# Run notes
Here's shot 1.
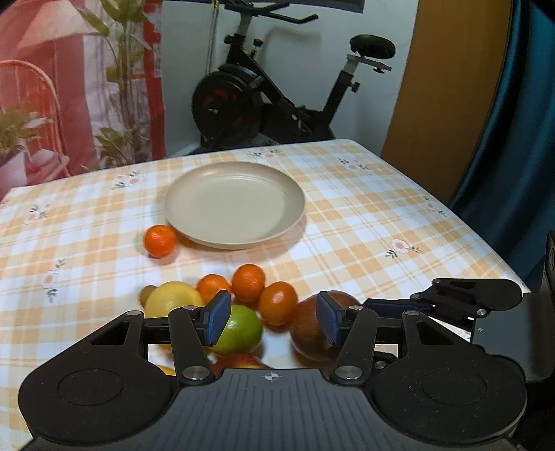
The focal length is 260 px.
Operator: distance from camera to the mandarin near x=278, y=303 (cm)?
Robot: 22.9
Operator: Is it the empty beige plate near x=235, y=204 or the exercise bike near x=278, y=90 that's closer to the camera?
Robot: empty beige plate
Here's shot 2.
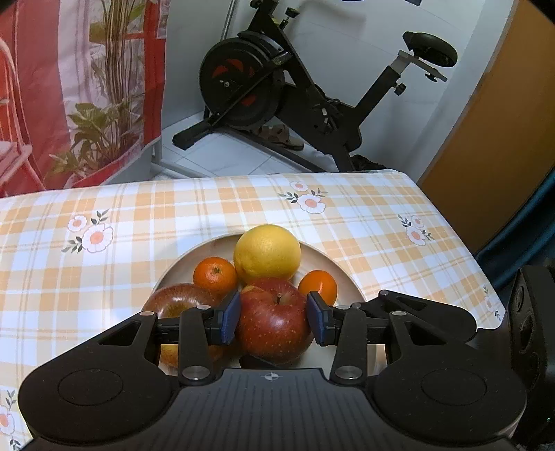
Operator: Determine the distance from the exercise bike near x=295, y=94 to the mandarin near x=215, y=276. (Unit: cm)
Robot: 101.9
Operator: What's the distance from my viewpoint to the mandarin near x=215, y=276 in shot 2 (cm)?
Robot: 20.6
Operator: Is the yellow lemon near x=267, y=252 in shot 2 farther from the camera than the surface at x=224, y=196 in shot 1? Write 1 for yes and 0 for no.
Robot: 0
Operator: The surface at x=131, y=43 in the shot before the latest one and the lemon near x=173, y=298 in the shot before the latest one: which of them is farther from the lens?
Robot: surface at x=131, y=43 in the shot before the latest one
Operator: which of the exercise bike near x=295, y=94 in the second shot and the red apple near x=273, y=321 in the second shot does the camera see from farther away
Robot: exercise bike
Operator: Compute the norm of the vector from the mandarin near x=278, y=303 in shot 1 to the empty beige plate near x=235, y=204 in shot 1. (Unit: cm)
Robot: 18.7
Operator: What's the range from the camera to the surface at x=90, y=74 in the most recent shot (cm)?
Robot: 41.3
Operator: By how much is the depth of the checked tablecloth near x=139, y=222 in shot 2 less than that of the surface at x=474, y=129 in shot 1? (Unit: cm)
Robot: 33.7
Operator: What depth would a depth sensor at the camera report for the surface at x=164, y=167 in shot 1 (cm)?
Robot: 45.1
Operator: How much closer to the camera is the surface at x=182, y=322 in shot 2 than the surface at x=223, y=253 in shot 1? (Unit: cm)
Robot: 21.5
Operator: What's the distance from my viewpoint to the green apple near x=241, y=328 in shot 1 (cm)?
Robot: 19.9
